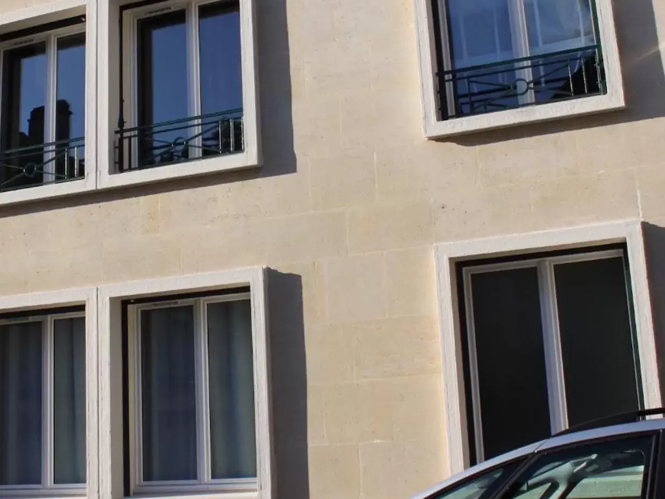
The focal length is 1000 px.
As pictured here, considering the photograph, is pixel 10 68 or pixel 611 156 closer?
pixel 611 156

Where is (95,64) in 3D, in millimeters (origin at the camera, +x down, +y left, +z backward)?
(-1742, 2239, -9329)

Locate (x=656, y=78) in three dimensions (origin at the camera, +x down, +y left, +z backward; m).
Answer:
(-1.30, -2.46, -7.65)

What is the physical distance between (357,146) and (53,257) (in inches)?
120

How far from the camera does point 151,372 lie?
355 inches

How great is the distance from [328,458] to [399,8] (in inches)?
148

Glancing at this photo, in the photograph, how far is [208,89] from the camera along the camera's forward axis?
9.23m

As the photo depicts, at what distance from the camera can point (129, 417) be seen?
8834 millimetres

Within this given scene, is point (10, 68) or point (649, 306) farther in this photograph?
point (10, 68)

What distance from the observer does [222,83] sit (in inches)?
361

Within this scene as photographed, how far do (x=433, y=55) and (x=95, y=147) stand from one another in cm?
323

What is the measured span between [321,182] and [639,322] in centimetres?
275

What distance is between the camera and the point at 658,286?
737 centimetres

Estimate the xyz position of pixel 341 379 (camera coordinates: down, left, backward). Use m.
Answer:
(1.03, -0.07, -8.07)

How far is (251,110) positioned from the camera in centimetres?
856

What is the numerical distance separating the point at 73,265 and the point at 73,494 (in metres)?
2.04

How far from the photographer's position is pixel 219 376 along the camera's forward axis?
876 cm

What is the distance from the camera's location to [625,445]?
4364 mm

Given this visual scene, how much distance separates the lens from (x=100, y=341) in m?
8.84

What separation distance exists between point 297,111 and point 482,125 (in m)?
1.64
